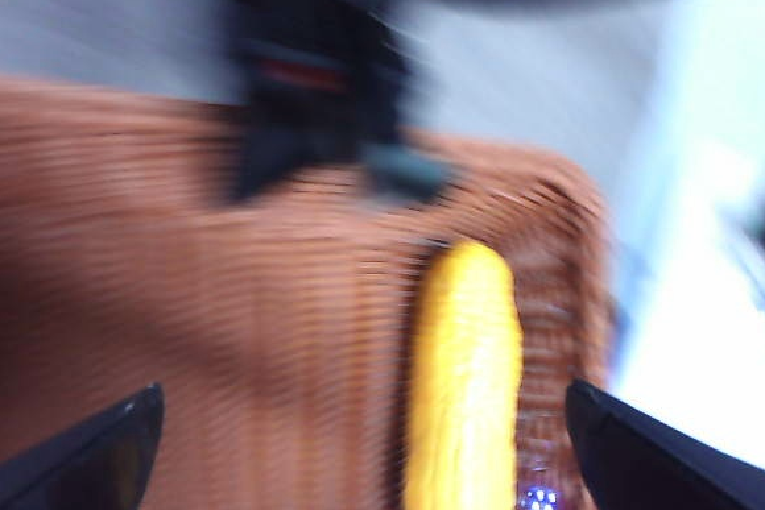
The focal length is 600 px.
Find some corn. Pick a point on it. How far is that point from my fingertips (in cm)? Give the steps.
Where the fingertips would meet: at (365, 402), depth ≈ 13.3 cm
Corn: at (462, 399), depth ≈ 26.6 cm
Forward = object depth − fingertip depth = 26.6 − 13.3 = 13.3 cm
Right of the fingertips ≈ 4.3 cm
Down from the fingertips ≈ 2.6 cm
Straight-line distance = √(forward² + right² + down²) = √(13.3² + 4.3² + 2.6²) = 14.2 cm
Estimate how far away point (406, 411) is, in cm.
28.9
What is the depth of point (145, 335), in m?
0.256
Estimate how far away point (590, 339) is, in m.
0.283
